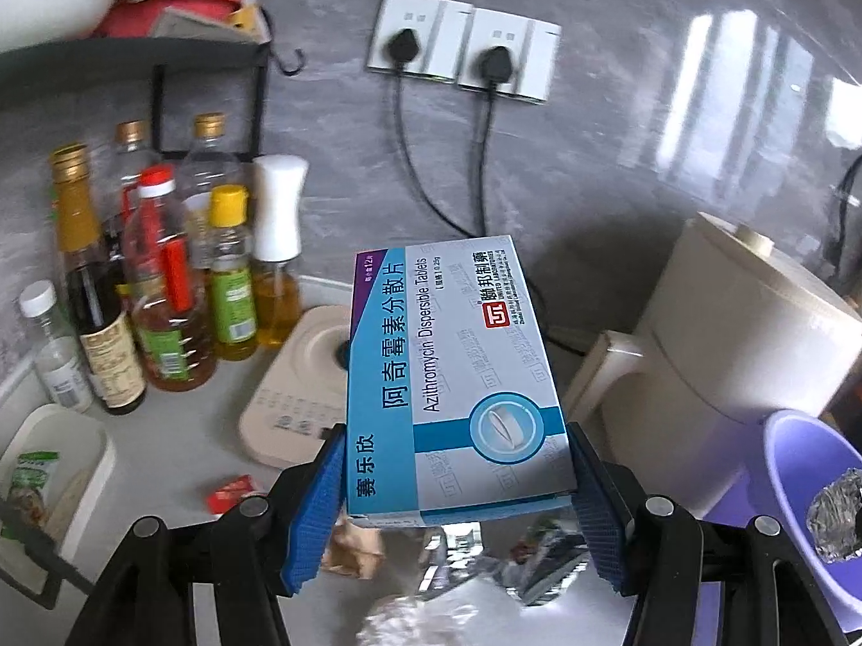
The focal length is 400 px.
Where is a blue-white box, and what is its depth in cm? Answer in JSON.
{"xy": [456, 427], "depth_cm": 10.6}
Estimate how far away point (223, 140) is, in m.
0.35
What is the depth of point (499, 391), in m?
0.11
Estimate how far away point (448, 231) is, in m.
0.42
